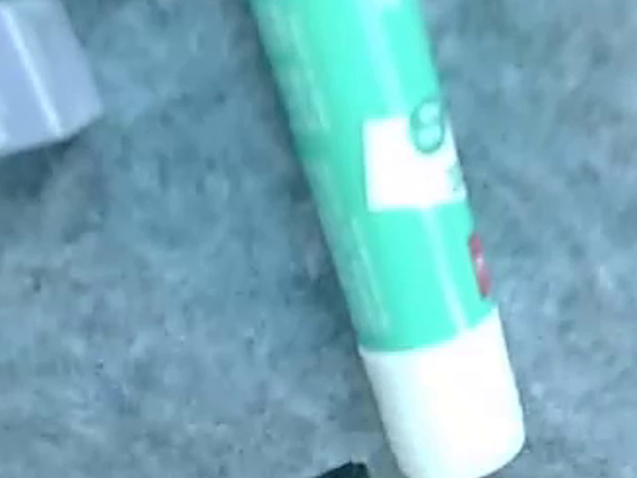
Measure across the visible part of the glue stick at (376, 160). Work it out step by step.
Actual size: about 2.0 cm
Edges: (309, 181), (454, 136)
Size in pixels = sqrt((454 - 309)^2 + (181 - 136)^2) = 152 px
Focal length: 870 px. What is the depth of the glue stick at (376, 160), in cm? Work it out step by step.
Distance from the camera = focal length * actual size / size in pixels = 870 * 2.0 / 152 = 11.4 cm
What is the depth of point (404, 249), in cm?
11.2
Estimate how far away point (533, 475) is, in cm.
14.3
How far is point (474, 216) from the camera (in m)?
0.12
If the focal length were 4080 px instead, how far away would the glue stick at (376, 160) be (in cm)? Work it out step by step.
Distance from the camera = focal length * actual size / size in pixels = 4080 * 2.0 / 152 = 53.7 cm
